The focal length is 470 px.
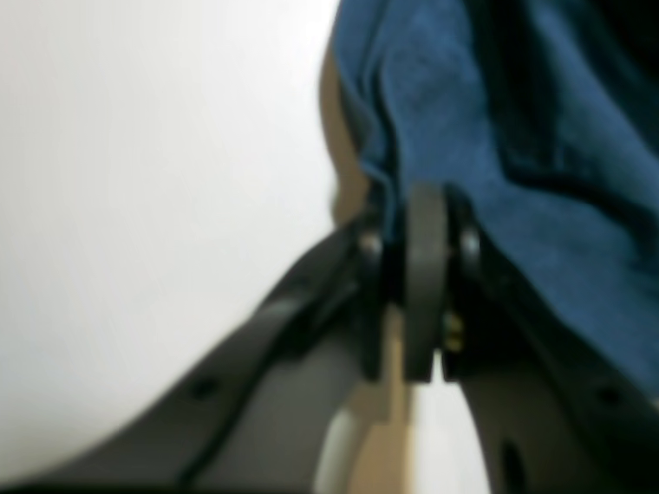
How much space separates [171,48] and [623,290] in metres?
0.134

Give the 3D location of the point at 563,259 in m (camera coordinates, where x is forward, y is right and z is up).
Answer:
(0.123, 0.065, -0.004)

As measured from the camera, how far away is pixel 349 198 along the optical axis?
0.396ft

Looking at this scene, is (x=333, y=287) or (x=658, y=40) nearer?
(x=333, y=287)

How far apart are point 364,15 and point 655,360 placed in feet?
0.413

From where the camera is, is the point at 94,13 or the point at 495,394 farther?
the point at 94,13

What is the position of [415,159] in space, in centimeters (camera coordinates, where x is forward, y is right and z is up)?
(11.6, 2.2, 2.2)

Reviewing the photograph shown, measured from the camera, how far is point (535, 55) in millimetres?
117

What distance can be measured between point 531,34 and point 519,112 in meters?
0.020

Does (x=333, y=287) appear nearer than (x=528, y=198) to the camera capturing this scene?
Yes

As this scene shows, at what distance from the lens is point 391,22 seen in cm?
11.5

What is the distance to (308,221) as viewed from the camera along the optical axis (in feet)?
0.395

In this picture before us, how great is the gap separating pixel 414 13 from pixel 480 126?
34 millimetres

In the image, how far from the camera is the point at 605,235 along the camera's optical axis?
12.2cm

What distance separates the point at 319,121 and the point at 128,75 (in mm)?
44

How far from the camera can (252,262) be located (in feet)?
0.393

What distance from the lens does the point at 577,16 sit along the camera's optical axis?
12.2 cm

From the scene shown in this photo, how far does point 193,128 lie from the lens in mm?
117

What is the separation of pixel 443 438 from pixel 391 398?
0.019m

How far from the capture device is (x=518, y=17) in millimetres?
119

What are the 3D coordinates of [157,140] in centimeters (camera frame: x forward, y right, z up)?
(11.7, -3.9, 2.5)
